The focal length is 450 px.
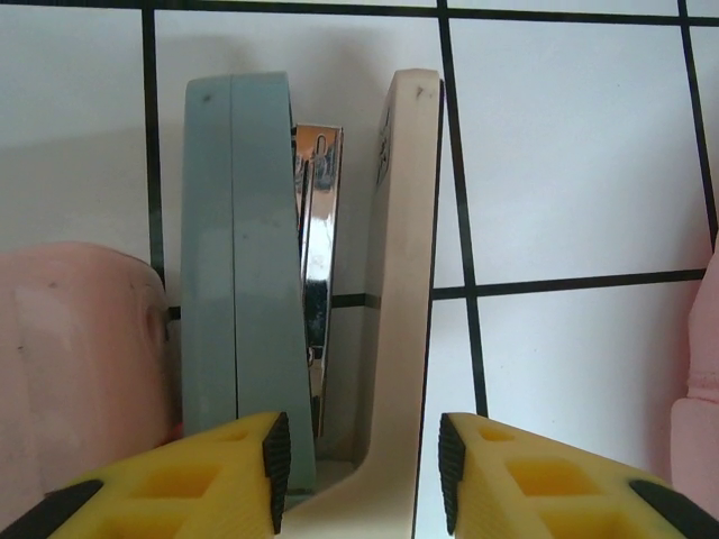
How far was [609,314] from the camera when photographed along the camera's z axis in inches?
6.17

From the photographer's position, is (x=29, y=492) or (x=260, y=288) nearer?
(x=29, y=492)

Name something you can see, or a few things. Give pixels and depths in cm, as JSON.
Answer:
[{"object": "stapler", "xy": [242, 247], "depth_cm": 10.4}]

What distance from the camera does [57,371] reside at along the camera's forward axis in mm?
79

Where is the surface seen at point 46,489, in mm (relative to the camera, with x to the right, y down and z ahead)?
(-54, 38, 77)

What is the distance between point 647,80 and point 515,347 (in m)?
0.12

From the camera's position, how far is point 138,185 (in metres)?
0.14

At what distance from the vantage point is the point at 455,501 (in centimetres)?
8.3

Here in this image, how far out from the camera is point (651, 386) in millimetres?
157

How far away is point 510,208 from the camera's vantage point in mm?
155

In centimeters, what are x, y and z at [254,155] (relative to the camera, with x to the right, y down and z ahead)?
(-2.5, -2.8, 10.7)

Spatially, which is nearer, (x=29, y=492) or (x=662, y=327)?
(x=29, y=492)

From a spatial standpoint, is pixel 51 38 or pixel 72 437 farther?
pixel 51 38

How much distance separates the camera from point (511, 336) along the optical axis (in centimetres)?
15.0

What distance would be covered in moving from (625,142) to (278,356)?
0.491 ft

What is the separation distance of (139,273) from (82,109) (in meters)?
0.07

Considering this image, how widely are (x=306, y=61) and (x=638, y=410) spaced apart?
167 mm

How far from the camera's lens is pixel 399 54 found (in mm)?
153
